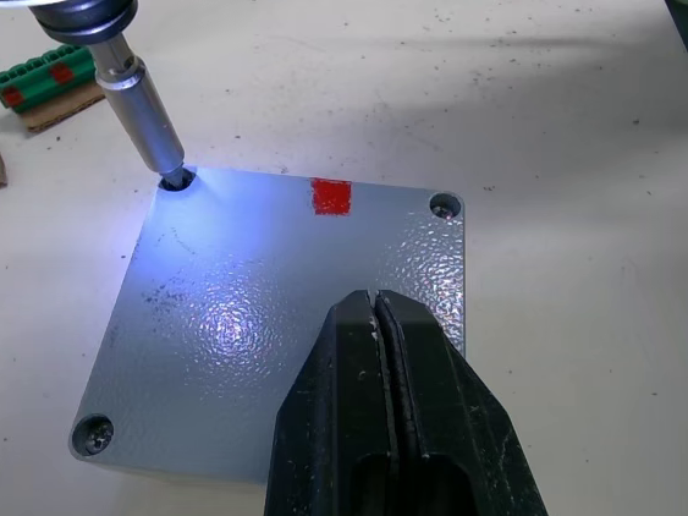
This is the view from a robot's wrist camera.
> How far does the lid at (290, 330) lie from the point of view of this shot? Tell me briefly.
It's roughly 10.6 centimeters from the lens.
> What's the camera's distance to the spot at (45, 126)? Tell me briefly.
Roughly 19.3 centimeters.
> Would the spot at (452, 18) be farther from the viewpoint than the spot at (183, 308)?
yes
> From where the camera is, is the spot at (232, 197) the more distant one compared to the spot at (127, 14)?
yes
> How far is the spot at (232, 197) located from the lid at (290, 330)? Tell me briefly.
They're about 3.9 centimeters apart.
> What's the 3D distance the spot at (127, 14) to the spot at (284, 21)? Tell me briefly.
Around 16.3 centimeters, point to point.
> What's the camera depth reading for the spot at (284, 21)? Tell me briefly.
Around 23.0 centimeters.
